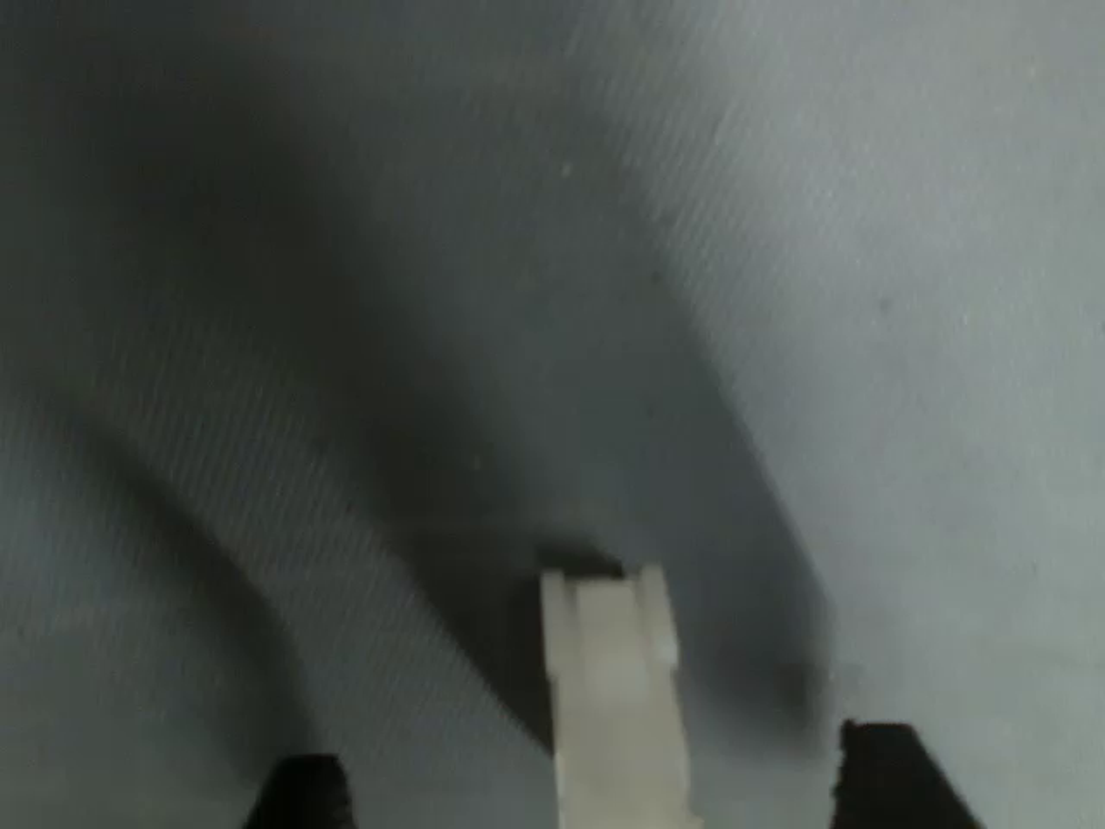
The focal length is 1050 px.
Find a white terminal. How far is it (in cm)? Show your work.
Pixel: (612, 646)
Edges: (553, 706), (675, 695)
Apparent size = sqrt((675 - 553)^2 + (706 - 695)^2) = 122 px
Real size ≈ 1.1 cm
Distance from the camera = focal length * real size / apparent size = 1050 * 1.1 / 122 = 9.5 cm
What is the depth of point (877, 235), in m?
0.09
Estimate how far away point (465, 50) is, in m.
0.08
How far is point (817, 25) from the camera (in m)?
0.08
